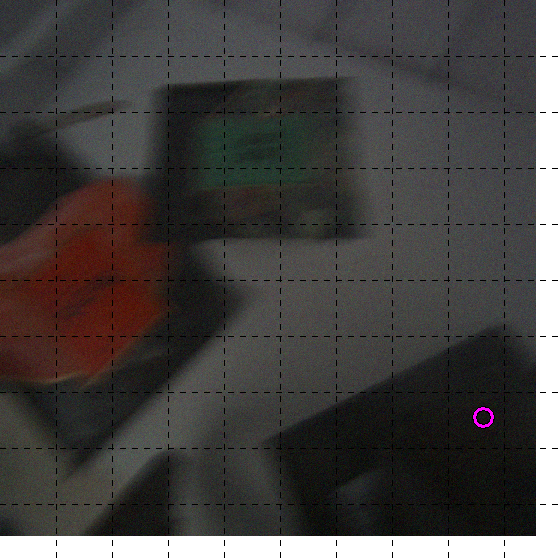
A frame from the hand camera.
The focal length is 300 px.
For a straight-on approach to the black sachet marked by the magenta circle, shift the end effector 6.6 centimeters right and 0.8 centimeters up.
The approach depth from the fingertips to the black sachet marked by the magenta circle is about 0.8 centimeters.
